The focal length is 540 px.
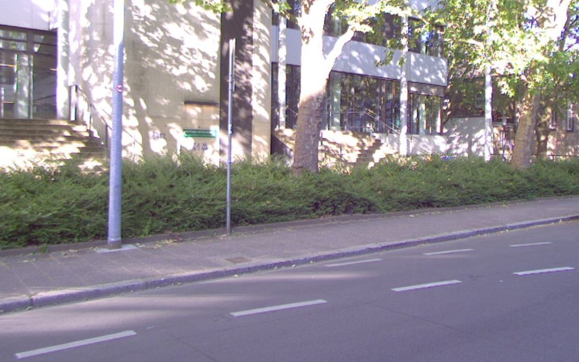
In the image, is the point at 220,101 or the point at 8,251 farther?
the point at 220,101

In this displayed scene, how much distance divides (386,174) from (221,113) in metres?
7.10

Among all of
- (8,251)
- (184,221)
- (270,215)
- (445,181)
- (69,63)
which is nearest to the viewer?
(8,251)

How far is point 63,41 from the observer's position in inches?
638

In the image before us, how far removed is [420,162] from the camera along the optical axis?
49.9 ft

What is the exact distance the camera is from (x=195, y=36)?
58.3 feet

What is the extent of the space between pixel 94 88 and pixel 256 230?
30.8ft

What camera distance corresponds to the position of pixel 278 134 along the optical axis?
20952 mm

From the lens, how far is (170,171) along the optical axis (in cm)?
923

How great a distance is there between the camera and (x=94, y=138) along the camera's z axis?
16.6m

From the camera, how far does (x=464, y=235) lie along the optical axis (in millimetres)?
10449

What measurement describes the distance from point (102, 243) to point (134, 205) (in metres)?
1.04

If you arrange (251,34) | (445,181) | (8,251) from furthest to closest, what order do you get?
(251,34) → (445,181) → (8,251)

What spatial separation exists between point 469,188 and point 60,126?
1159 cm

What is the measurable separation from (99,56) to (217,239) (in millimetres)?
10020

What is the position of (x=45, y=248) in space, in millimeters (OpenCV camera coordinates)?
(-3365, 891, 7692)

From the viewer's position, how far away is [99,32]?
648 inches

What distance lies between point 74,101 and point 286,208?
9.38 metres

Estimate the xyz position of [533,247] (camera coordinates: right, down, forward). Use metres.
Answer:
(3.98, 1.05, 8.87)

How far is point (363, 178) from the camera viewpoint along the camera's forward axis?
1383 cm

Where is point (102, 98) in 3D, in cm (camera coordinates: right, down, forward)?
(-566, -242, 1656)

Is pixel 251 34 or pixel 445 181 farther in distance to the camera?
pixel 251 34

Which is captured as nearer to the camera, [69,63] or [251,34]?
[69,63]
